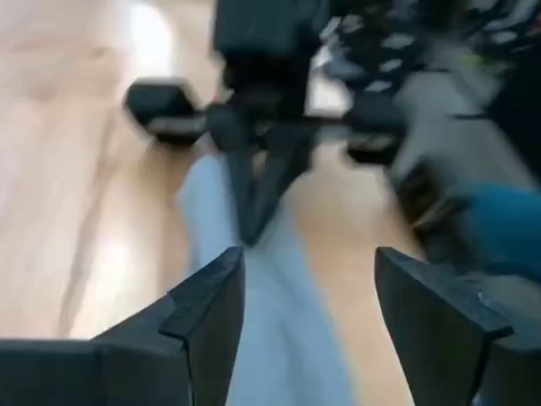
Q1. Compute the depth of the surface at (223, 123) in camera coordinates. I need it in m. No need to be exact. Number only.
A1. 0.24

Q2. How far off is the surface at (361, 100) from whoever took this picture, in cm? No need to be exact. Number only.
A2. 24

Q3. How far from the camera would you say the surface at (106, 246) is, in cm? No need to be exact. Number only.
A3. 24

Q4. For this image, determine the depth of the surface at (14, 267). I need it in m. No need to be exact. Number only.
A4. 0.22

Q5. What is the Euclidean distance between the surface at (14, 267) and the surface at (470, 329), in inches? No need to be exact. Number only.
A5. 10

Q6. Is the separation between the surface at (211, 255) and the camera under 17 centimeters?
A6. No.

